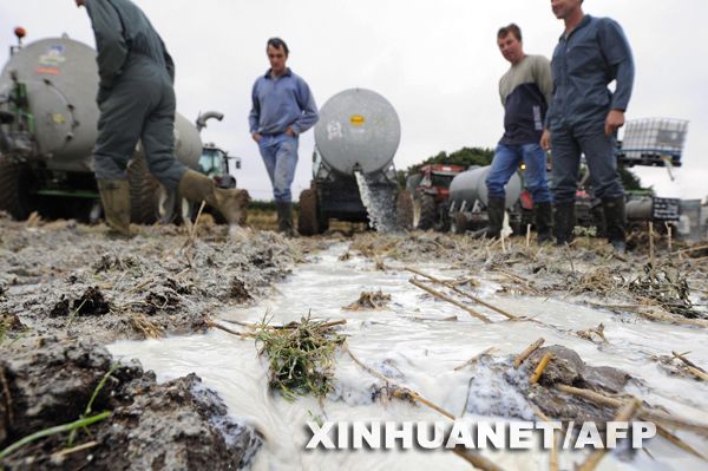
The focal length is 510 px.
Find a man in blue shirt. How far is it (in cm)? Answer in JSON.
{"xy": [522, 135], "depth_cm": 409.6}
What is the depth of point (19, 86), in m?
5.03
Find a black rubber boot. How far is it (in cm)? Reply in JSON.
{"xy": [615, 222], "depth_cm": 346.1}
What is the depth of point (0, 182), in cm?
525.9
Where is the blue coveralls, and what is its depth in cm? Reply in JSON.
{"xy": [587, 105], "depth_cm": 338.3}
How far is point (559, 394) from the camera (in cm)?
119.9
